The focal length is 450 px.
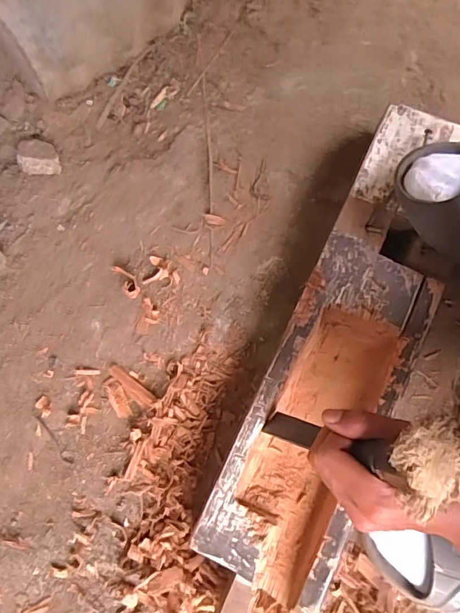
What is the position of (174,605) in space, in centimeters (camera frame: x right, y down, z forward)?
(-5.5, 30.1, 45.4)

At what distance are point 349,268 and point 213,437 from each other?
0.787ft

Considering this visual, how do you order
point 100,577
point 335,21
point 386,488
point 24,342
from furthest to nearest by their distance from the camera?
point 335,21
point 24,342
point 100,577
point 386,488

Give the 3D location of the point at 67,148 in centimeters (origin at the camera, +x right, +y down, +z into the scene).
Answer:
(-21.7, -21.1, 60.3)

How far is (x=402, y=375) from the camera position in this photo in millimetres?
464

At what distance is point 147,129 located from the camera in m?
0.62

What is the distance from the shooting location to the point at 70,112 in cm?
61.8

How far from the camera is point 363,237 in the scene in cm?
49.9

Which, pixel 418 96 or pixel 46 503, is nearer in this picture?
pixel 46 503

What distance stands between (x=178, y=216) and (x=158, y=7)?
306 millimetres

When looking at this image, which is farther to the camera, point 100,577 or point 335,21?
point 335,21

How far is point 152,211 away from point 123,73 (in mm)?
224

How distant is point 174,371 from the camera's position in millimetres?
518

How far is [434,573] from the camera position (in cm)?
43.8

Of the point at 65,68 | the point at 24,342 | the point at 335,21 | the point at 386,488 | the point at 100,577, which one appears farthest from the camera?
the point at 335,21

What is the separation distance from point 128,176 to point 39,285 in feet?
0.58

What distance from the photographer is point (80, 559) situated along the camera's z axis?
1.557ft

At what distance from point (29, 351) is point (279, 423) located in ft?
0.99

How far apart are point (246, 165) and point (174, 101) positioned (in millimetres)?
147

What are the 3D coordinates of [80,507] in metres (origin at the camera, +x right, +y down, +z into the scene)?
(-0.161, 0.217, 0.486)

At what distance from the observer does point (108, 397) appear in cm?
51.5

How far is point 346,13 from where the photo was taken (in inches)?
25.32

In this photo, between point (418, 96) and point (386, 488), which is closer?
point (386, 488)
